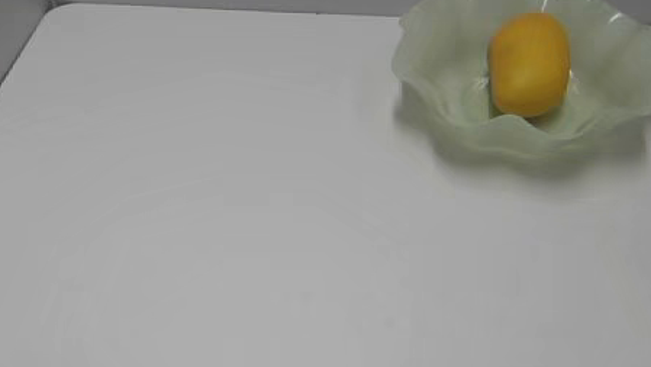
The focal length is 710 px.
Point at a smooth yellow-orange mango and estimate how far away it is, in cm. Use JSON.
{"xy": [529, 50], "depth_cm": 55.4}
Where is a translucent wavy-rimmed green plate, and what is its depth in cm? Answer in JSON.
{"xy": [621, 60], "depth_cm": 57.8}
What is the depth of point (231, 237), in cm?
49.3
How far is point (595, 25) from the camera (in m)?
0.599
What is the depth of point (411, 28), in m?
0.573
